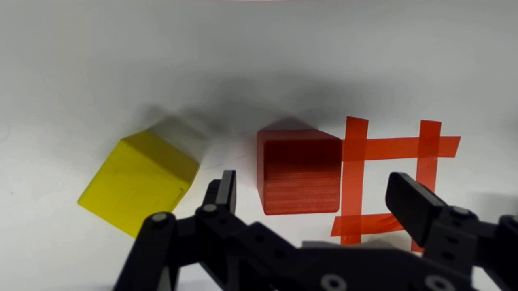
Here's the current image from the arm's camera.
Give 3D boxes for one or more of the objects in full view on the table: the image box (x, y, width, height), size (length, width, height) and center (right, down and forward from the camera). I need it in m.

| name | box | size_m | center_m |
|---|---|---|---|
| red cube | [257, 129, 85, 86] | [0.051, 0.050, 0.052] | [0.023, 0.014, 0.197] |

